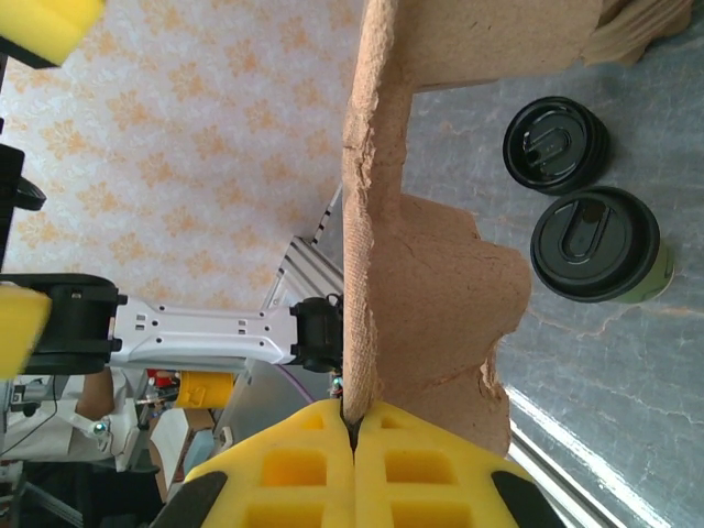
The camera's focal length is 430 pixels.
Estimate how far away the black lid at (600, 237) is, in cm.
30.1
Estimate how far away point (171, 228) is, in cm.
72.7
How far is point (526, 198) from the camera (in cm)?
49.1
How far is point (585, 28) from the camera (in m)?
0.09
